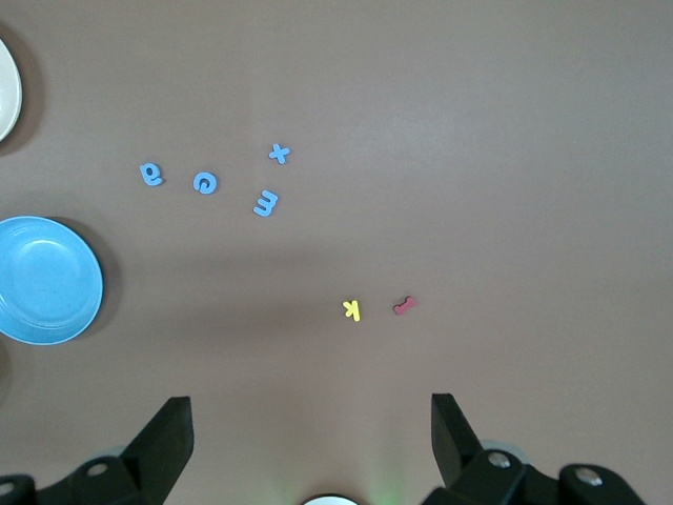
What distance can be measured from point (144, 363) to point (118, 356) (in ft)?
0.143

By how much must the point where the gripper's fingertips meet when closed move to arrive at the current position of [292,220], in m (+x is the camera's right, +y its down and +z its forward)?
(-0.059, -0.111, 0.452)

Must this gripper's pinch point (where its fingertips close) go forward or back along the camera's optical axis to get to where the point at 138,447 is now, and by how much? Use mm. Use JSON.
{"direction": "back", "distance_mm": 49}

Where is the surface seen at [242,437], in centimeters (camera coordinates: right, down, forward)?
(-16.1, 30.6, 67.8)

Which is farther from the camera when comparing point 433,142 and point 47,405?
point 47,405

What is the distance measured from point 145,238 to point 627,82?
0.746m

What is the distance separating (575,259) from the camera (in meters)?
0.626

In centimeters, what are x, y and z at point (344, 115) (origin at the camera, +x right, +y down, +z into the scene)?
(0.8, -20.2, 58.9)

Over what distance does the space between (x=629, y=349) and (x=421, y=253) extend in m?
0.379

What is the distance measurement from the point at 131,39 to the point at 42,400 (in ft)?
1.929

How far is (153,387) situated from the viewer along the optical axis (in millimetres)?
662

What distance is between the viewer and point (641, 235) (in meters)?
0.619

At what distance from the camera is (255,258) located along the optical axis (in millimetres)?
625

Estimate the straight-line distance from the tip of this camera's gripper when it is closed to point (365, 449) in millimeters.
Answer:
586

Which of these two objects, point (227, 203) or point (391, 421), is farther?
point (391, 421)

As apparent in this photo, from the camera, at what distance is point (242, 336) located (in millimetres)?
647

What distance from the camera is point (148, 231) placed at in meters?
0.618

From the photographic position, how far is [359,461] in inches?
26.99

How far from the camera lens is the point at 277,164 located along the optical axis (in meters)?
0.601

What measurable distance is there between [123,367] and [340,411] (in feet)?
1.182

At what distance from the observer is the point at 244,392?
26.13 inches

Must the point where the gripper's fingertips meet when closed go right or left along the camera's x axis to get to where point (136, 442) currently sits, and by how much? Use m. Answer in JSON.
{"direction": "left", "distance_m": 0.048}

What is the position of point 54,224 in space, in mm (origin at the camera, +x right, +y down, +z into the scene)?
(-419, -44, 593)

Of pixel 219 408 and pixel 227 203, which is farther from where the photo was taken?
pixel 219 408

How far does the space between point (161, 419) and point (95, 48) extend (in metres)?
0.632
